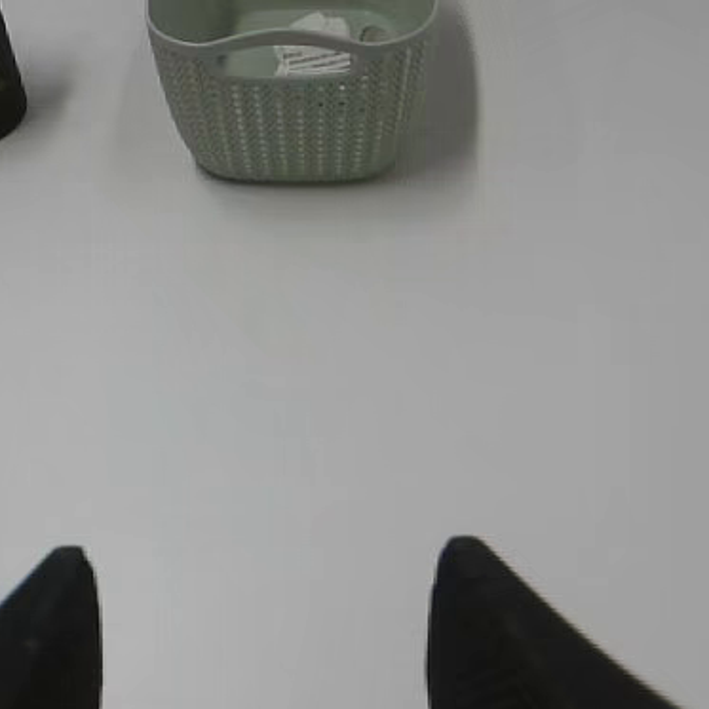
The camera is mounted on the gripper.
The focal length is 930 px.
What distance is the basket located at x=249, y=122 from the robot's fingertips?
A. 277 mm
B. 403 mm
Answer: B.
